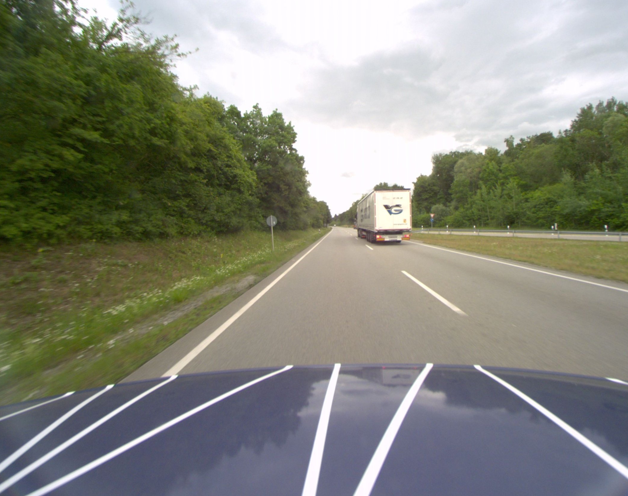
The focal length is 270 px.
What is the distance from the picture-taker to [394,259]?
1226cm

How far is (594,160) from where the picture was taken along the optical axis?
40.2 metres

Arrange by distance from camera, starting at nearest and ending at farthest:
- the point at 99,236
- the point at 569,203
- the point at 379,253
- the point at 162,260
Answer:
the point at 99,236
the point at 162,260
the point at 379,253
the point at 569,203

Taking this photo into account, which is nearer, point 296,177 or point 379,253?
point 379,253

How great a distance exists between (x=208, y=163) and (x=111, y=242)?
8.37 meters

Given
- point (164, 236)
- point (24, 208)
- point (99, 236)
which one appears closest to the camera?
point (24, 208)

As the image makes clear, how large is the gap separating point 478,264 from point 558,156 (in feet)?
164

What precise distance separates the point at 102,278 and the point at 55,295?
1147mm

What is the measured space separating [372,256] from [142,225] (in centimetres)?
994

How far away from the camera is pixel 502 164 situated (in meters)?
64.5

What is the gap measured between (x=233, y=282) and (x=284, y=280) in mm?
1777

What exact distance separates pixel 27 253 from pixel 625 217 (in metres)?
48.7

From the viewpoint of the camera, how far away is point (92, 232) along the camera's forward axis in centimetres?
902

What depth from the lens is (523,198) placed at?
45503 mm

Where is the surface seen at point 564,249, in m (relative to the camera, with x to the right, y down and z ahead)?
(16.50, 0.12, 16.45)

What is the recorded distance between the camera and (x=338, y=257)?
14.0 m

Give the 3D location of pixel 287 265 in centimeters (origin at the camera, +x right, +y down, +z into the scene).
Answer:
(-102, 70, 1179)

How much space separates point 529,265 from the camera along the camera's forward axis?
9.25 meters

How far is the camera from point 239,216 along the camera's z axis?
63.3 ft

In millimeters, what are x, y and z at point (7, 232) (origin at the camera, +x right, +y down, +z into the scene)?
(-6936, -397, 6885)

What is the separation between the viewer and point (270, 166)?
24.8 meters

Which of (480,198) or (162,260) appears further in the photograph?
(480,198)

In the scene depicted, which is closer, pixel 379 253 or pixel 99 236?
pixel 99 236
